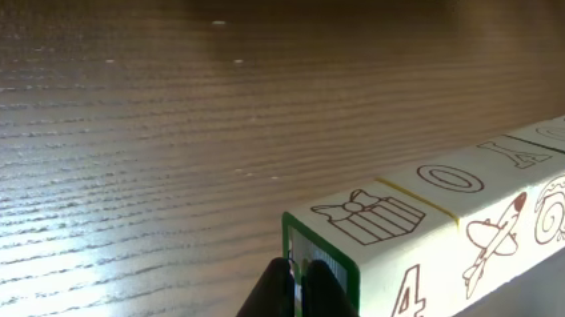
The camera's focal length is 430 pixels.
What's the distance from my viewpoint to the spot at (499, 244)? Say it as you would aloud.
Four inches
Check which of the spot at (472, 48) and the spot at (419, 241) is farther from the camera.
The spot at (472, 48)
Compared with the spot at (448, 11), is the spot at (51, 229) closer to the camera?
Yes
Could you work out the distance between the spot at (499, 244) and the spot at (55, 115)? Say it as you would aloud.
Six inches
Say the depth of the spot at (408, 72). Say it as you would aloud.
Nine inches
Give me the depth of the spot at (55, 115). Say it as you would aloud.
Six inches
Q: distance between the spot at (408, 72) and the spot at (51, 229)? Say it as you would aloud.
Seven inches
